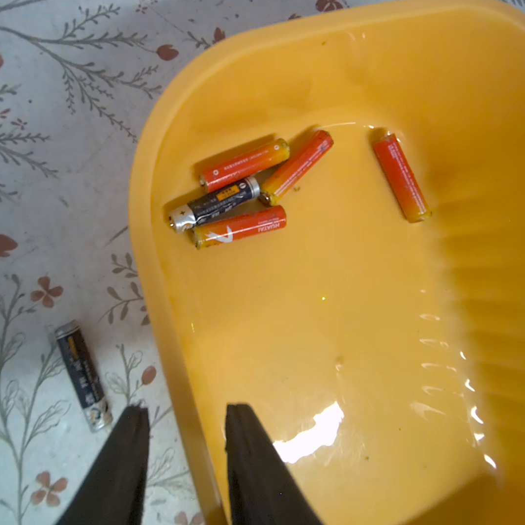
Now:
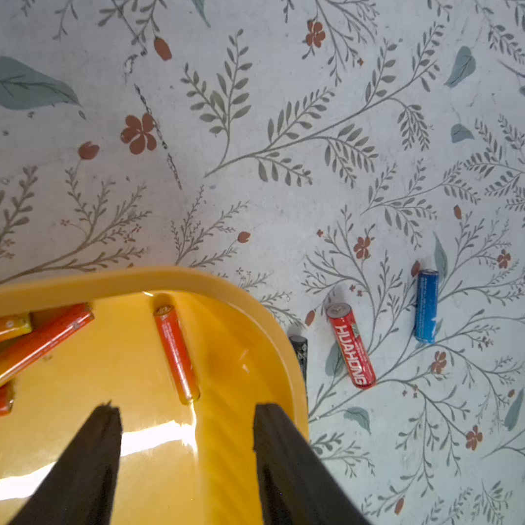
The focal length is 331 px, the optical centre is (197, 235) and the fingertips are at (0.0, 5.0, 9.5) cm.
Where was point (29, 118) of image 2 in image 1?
[250, 2]
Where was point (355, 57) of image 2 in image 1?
out of view
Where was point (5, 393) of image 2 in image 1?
[283, 205]
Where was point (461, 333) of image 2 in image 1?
out of view
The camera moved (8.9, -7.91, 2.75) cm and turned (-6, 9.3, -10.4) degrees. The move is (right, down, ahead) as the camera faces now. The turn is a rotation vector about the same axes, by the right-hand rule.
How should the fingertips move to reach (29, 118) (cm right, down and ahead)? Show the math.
Match in image 1: (250, 2)
Lens distortion: small
With the camera's turn undone = (250, 2) rotated by (6, -9.3, 10.4) degrees = (245, -38)
Shift in x = 245 - 29 = 216 px
Pixels from centre = 245 - 197 = 48 px
Depth = (focal length * move right - pixels from centre * move ahead) / shift = (331 * 8.9 - 48 * 2.75) / 216 = (2945.9 - 132) / 216 = 2813.9 / 216 = 13.0 cm
Right of the camera: about -6.5 cm
Down from the camera: about -4.3 cm
From the fingertips = (right, down, depth) - fingertips = (-6.5, -4.3, 13.0) - (0.0, 5.0, 9.5) = (-6.5, -9.3, 3.5) cm
If I closed now, would that point be between the fingertips? no
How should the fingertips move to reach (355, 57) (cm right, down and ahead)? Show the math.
Match in image 1: out of view, so can't triangulate
Depth by eye: about 17.8 cm
Right of the camera: about 8.6 cm
Down from the camera: about -9.0 cm
From the fingertips = (right, down, depth) - fingertips = (8.6, -9.0, 17.8) - (0.0, 5.0, 9.5) = (8.6, -14.0, 8.3) cm
If I closed now, would that point be between the fingertips? no
